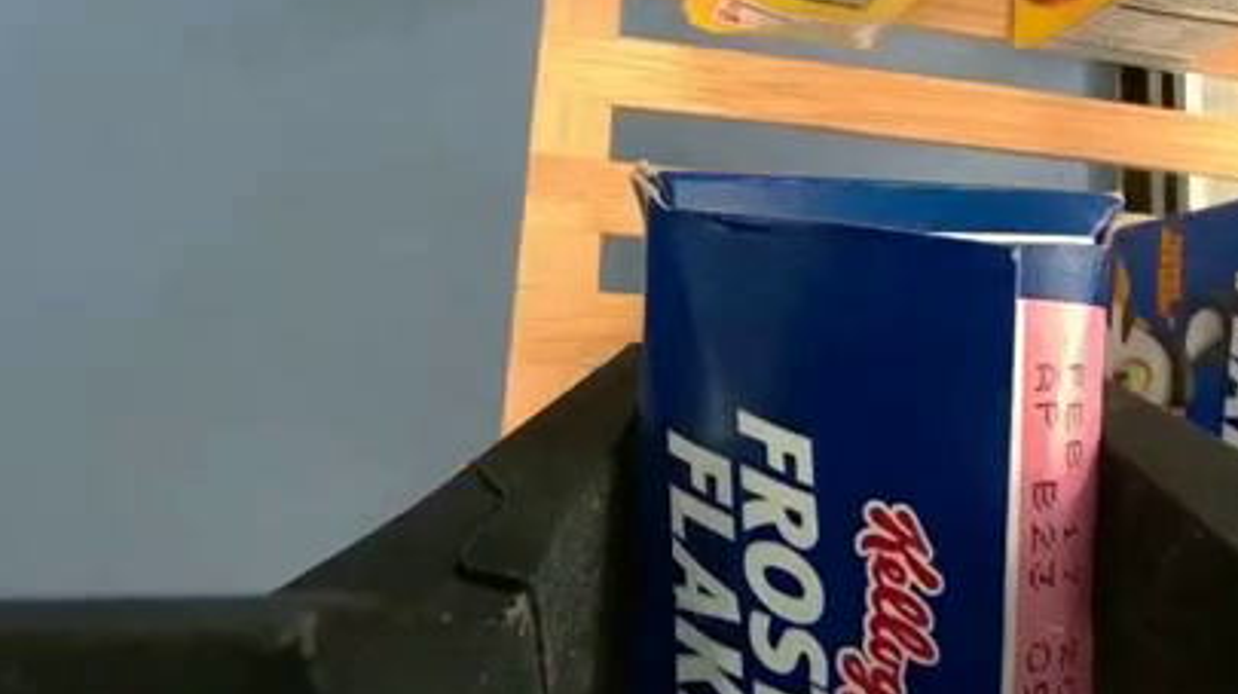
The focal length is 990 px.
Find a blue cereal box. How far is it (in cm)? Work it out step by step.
Position in the image: (875, 310)
Edge pixels: (641, 477), (1094, 489)
Apparent size = sqrt((1094 - 641)^2 + (489 - 477)^2) = 453 px
Actual size: about 3.6 cm
Depth = focal length * actual size / apparent size = 990 * 3.6 / 453 = 7.9 cm
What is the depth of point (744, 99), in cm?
21.5
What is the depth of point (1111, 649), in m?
0.080
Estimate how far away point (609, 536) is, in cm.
7.8
